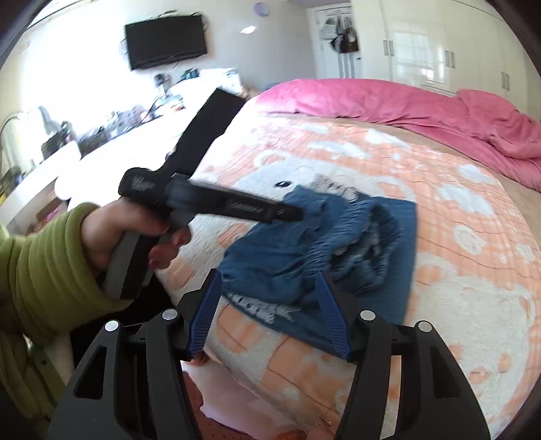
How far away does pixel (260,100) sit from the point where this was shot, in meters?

1.034

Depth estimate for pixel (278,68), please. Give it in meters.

2.194

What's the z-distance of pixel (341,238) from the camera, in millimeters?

163

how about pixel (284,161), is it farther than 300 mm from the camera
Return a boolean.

true

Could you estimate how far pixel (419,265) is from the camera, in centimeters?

19.3

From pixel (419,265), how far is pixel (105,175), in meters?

1.526

